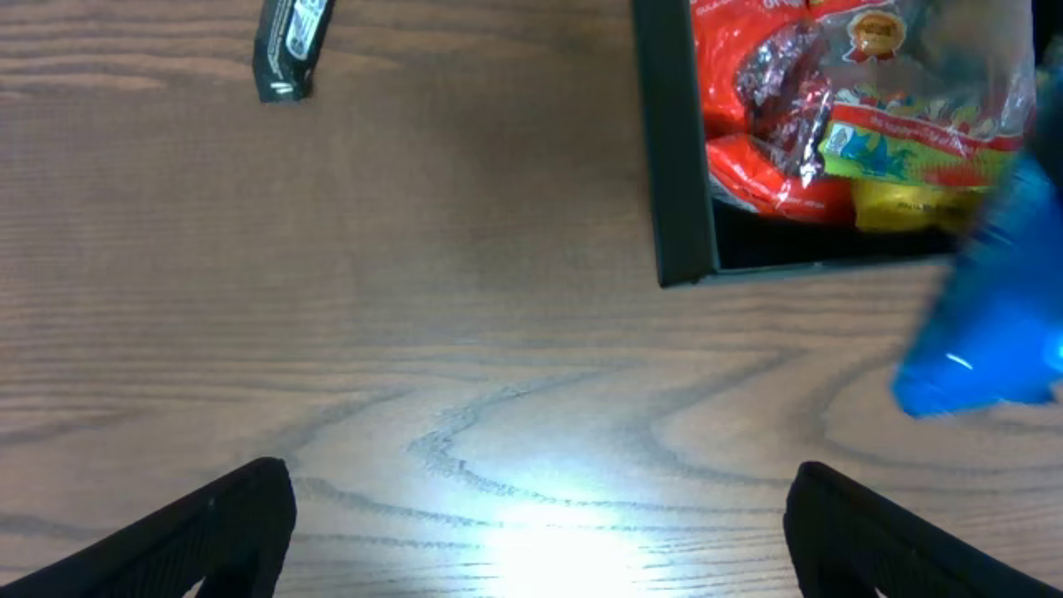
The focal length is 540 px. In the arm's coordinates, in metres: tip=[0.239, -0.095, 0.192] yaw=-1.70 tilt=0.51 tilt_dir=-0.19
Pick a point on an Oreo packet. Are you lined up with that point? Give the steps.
Oreo packet: pixel (286, 80)
Spot straight below the gripper: (520, 382)
Error right in the image ≈ -0.127 m
Error up in the image ≈ 0.160 m
Image right, in the arm's axes = (cos(yaw), sin(yaw)) = (cos(-1.70), sin(-1.70)) = (-0.129, -0.992)
Image up, in the arm's axes = (-sin(yaw), cos(yaw)) = (0.992, -0.129)
Move = error right × image right + error up × image up = -0.127 × (-0.129, -0.992) + 0.160 × (0.992, -0.129) = (0.175, 0.105) m
Goal = tip + move = (0.239, -0.095) + (0.175, 0.105) = (0.414, 0.010) m
Length of the move = √(0.175² + 0.105²) = 0.204 m
Lined up (within 0.02 m)? 0.204 ≥ 0.02, so no
